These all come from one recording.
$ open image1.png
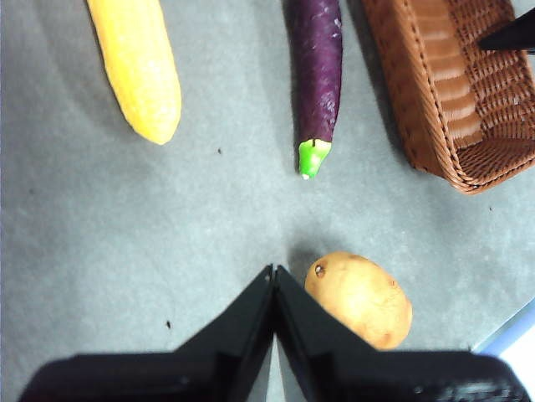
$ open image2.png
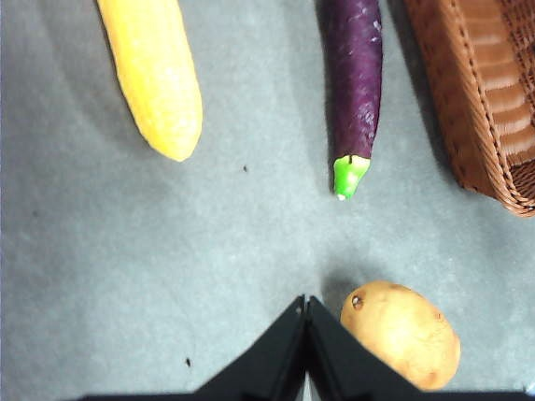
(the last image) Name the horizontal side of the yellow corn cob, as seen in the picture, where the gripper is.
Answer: right
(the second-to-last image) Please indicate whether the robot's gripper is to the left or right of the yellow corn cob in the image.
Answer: right
